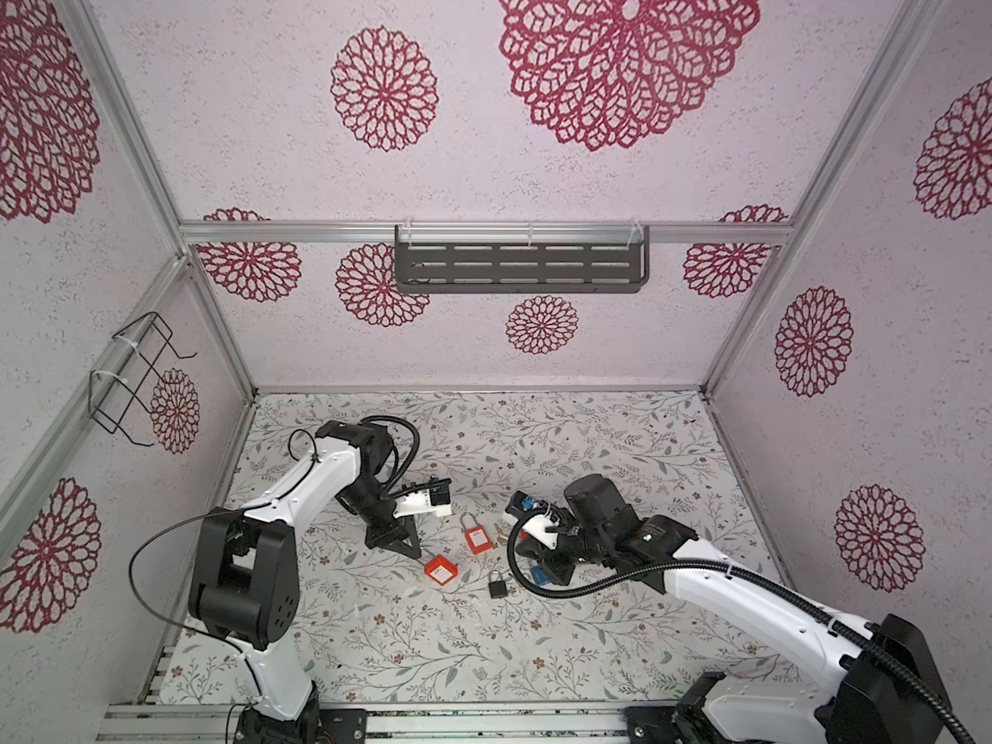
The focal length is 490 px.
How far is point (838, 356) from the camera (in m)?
0.88
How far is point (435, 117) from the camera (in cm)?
80.4
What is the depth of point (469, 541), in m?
0.96
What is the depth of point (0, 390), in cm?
59.2
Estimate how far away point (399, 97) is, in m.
0.78
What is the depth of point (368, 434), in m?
0.67
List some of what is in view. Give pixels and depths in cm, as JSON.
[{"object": "aluminium base rail", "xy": [584, 736], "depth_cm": 77.0}]
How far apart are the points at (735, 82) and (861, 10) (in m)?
0.17
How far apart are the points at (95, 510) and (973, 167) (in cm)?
133.2
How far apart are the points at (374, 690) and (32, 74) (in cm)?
99.5
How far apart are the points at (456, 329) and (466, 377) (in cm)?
15.4
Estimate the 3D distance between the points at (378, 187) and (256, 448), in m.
0.62
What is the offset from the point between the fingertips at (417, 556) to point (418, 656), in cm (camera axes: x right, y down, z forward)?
0.0, 17.5, 1.3
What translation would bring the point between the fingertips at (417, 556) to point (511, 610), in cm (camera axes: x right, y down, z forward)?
16.4, 11.6, 6.6
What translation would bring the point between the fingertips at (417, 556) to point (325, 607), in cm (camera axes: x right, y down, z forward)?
-17.4, 11.1, 6.5
